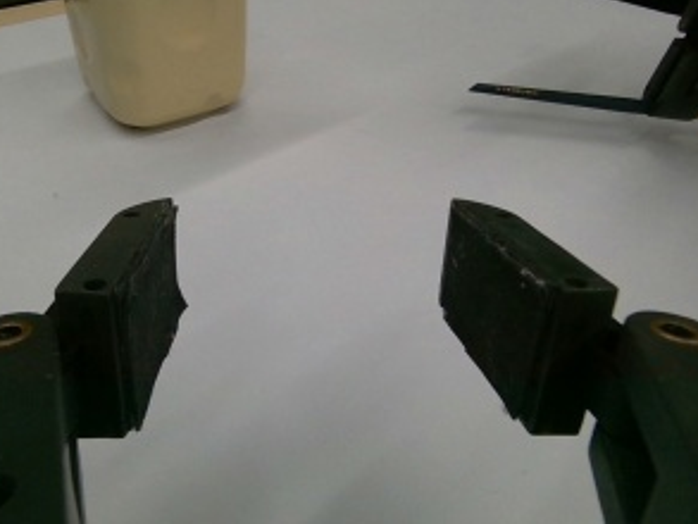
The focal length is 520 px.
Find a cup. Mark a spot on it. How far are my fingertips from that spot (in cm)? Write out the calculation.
Where the fingertips would meet: pixel (324, 247), depth ≈ 11.2 cm
Cup: pixel (156, 34), depth ≈ 25.1 cm
Ahead = object depth − fingertip depth = 25.1 − 11.2 = 13.9 cm
Right of the fingertips ≈ -6.9 cm
Down from the fingertips ≈ -10.1 cm
Distance = √(ahead² + right² + down²) = √(13.9² + (-6.9)² + (-10.1)²) = 18.5 cm
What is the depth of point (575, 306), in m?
0.075
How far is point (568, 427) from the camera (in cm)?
8.2
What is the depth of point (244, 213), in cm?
24.1
